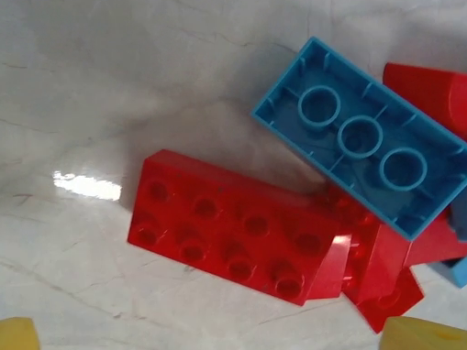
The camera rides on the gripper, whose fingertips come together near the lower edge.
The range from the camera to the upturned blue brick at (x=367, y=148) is 4.4 inches.
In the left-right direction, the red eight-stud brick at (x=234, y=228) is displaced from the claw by 0.3 inches to the right.
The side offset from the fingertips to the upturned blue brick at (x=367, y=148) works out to 2.0 inches to the right.
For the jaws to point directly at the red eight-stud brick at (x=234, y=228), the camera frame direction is up.
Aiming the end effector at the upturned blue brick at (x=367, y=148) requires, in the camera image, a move up.
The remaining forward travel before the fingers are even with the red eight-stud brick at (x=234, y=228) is 1.2 inches.
